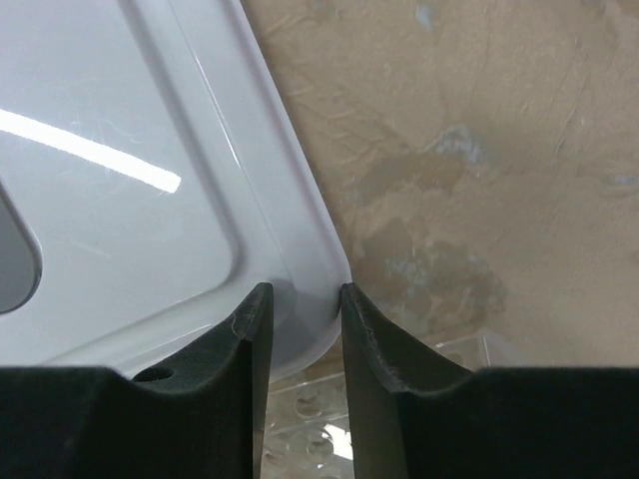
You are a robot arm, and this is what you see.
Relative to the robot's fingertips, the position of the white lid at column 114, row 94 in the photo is higher.
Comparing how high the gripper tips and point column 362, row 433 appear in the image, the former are higher.
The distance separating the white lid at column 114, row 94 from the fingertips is 93mm.
